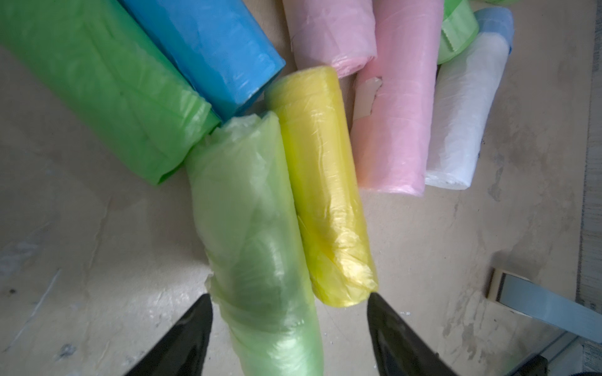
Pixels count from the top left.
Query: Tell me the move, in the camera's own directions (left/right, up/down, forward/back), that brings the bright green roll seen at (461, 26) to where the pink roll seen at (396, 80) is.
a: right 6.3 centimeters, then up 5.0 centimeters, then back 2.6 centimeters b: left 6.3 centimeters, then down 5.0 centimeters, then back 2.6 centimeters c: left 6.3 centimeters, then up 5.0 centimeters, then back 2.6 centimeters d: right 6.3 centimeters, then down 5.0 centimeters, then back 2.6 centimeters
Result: b
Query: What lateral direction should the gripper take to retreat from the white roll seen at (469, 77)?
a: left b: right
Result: a
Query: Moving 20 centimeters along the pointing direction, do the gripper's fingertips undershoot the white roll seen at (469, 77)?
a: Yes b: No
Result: b
